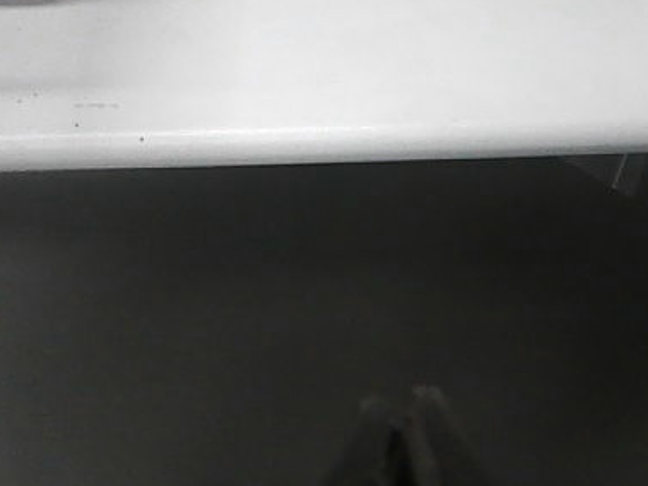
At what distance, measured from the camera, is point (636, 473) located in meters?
0.987

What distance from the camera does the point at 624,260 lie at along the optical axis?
109.5 cm

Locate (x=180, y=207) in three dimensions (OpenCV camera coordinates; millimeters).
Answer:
(-195, -48, 1169)

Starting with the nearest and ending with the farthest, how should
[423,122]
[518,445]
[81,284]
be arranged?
[423,122] → [518,445] → [81,284]

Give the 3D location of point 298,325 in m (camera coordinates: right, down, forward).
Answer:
(-0.033, 0.109, 1.109)

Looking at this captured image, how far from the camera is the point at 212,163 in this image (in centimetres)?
41.7

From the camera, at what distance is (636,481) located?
0.984 meters

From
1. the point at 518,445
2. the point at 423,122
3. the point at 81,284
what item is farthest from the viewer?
the point at 81,284

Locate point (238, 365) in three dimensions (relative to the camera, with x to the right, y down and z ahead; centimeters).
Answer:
(-10.9, 15.8, 110.0)

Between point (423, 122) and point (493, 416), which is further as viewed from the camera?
point (493, 416)

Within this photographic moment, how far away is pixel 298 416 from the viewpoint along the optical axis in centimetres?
106.6

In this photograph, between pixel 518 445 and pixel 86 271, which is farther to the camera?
pixel 86 271

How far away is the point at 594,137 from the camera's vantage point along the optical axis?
1.282 feet

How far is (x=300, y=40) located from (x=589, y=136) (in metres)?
0.153

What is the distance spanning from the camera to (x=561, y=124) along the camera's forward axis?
39.0cm

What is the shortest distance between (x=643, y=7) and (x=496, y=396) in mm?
707

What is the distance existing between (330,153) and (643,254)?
0.812 meters

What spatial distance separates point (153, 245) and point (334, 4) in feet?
2.581

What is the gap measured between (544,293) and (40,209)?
70.5 centimetres

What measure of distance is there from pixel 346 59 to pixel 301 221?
74.5cm

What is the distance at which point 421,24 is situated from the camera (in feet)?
1.392

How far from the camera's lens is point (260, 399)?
1.080 m
